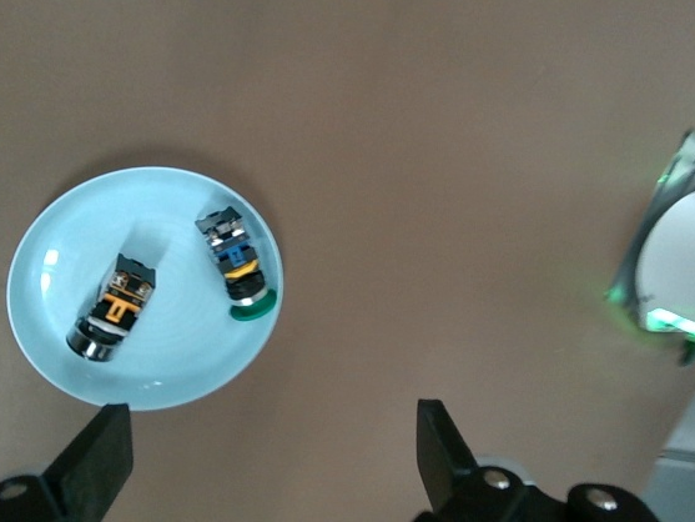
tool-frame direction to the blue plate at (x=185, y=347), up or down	Down.
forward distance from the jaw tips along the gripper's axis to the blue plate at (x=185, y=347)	210 mm.
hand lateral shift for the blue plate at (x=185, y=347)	85 mm left.
